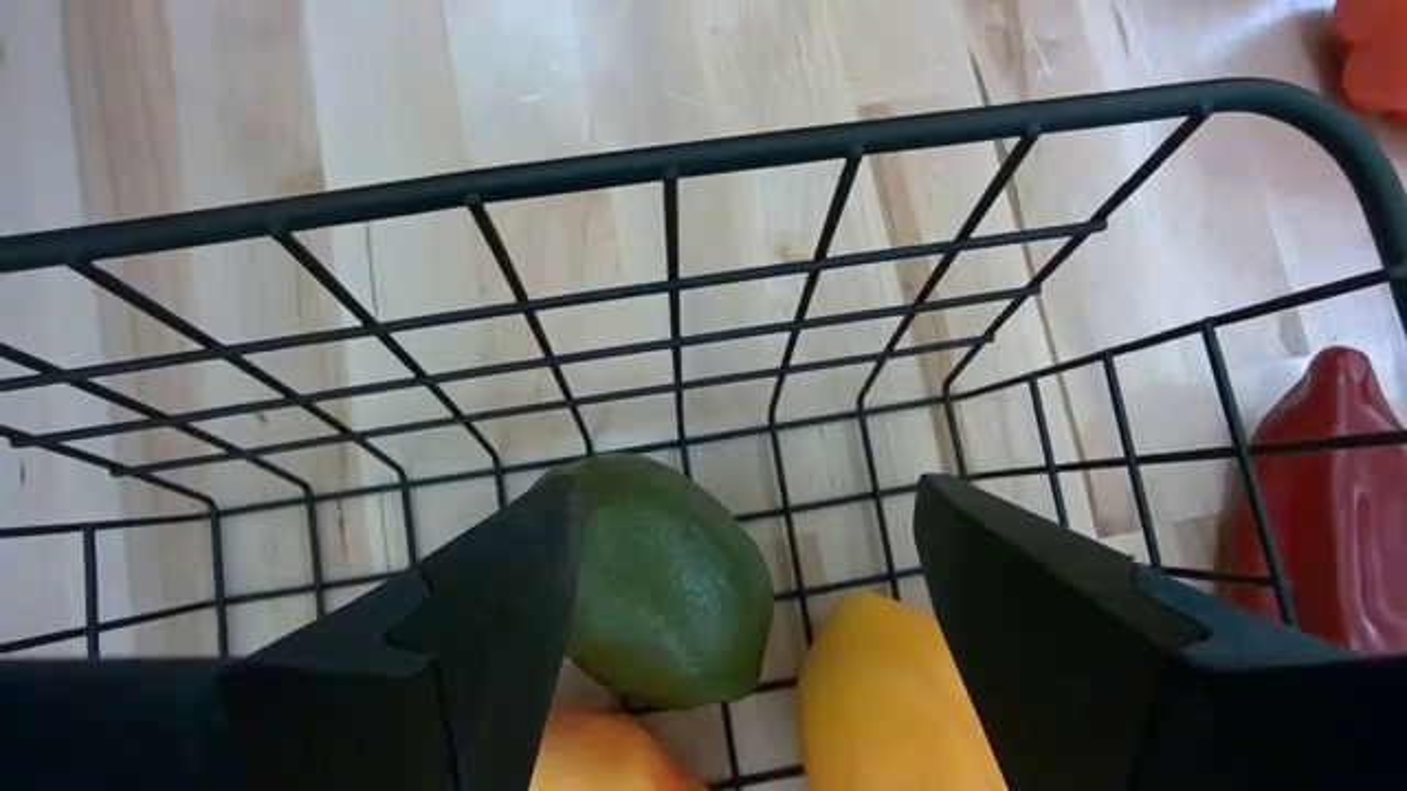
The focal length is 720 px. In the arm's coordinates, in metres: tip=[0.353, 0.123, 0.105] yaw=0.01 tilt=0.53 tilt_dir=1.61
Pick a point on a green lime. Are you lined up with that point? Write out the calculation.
Green lime: at (660, 583)
Spot straight below the gripper: (739, 511)
Gap right in the picture: about -0.020 m
Gap up in the picture: about -0.017 m
Picture right, in the arm's axes = (cos(yaw), sin(yaw)) = (cos(0.01), sin(0.01)) = (1.000, 0.010)
Picture up, in the arm's axes = (-sin(yaw), cos(yaw)) = (-0.010, 1.000)
Move = gap right * picture right + gap up * picture up = -0.020 * (1.000, 0.010) + (-0.017) * (-0.010, 1.000) = (-0.020, -0.017) m
Goal = tip + move = (0.353, 0.123) + (-0.020, -0.017) = (0.333, 0.106) m
Length of the move = sqrt((-0.020)^2 + (-0.017)^2) = 0.026 m
Lined up (within 0.02 m)? 0.026 >= 0.02, so no
